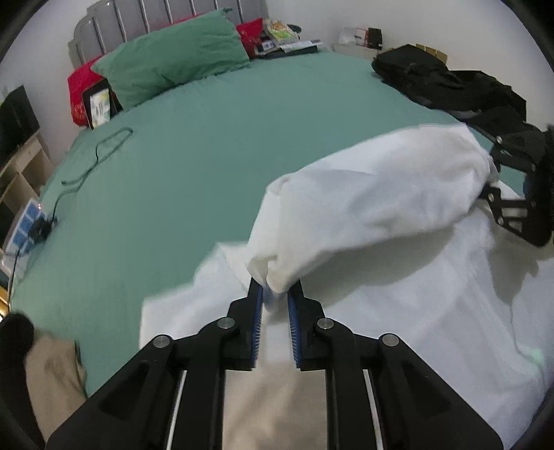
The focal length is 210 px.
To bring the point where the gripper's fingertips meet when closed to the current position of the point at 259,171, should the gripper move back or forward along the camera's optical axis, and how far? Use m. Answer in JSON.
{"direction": "forward", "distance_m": 0.114}

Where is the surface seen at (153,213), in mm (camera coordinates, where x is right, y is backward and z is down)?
(-144, -226, -17)

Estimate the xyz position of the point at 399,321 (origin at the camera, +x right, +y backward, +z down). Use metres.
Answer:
(0.078, -0.107, 0.059)

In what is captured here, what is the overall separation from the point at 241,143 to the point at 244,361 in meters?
0.286

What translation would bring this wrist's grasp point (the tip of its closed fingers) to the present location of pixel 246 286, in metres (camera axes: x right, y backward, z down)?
(-0.020, -0.016, 0.007)

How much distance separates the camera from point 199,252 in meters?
0.186

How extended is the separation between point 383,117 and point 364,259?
1.026 ft

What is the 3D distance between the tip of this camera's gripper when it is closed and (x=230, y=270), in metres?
0.046

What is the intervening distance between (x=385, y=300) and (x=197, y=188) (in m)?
0.223

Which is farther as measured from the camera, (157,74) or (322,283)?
(157,74)

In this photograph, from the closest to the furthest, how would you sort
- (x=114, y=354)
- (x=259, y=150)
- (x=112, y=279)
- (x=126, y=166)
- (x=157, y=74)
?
(x=114, y=354), (x=112, y=279), (x=259, y=150), (x=126, y=166), (x=157, y=74)

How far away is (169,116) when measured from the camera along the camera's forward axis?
1.440 ft

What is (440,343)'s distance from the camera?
0.290 ft

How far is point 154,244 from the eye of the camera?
19.7 centimetres

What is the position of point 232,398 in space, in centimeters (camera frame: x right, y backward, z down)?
(-2.6, -10.0, 10.7)

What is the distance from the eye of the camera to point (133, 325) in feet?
0.476

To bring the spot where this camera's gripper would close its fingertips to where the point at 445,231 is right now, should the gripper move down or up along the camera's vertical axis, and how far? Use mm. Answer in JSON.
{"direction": "up", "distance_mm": 31}

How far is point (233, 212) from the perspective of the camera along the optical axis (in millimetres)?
211

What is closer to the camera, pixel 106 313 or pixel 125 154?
pixel 106 313

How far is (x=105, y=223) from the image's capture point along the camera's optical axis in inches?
9.06

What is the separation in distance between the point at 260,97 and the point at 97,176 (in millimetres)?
395

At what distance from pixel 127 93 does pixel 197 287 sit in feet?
3.117

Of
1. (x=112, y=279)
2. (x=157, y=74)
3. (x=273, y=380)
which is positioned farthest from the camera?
(x=157, y=74)

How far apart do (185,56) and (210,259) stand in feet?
2.894

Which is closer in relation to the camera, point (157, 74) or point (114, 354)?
point (114, 354)

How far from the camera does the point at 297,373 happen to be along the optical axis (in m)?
0.108

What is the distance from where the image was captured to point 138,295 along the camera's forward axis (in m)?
0.163
